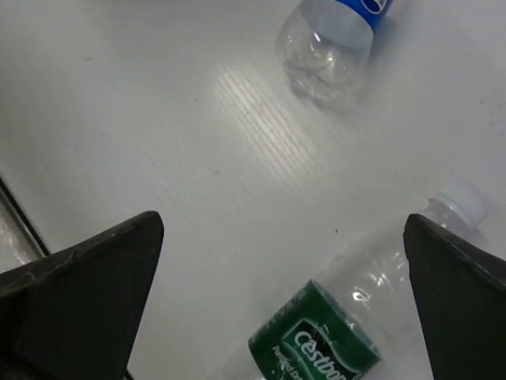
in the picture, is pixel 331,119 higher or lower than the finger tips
higher
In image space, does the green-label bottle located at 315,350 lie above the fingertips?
no
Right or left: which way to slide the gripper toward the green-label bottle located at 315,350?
right
